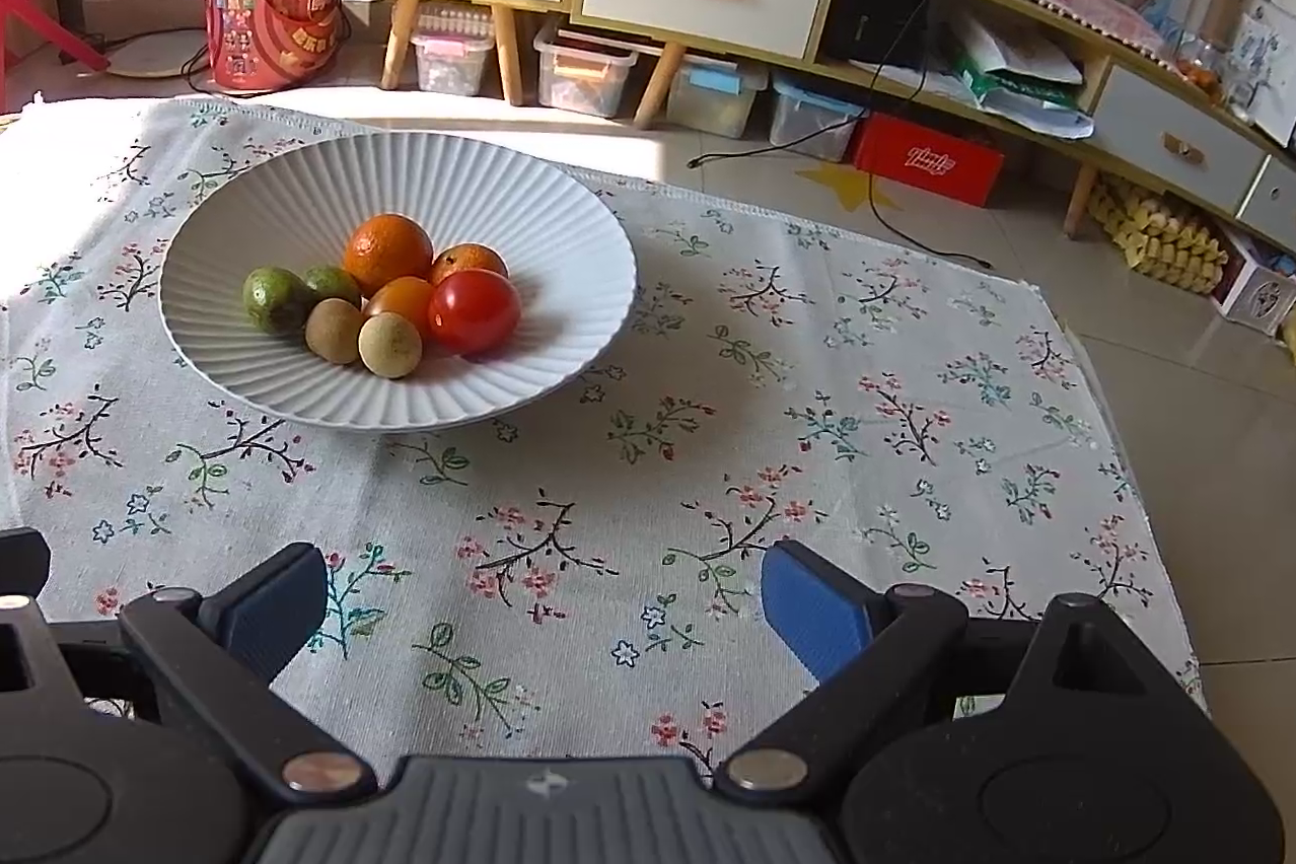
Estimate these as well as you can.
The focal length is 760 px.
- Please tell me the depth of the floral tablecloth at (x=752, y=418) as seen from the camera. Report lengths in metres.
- The camera is 0.335 metres from the floral tablecloth at (x=752, y=418).
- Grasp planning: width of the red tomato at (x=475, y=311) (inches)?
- Best guess: 1.5 inches.
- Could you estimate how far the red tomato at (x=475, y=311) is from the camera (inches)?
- Around 11.6 inches.
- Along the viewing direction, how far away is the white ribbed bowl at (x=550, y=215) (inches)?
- The white ribbed bowl at (x=550, y=215) sits about 14.5 inches away.
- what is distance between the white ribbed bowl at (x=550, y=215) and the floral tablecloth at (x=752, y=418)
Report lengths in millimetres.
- Around 139 millimetres.
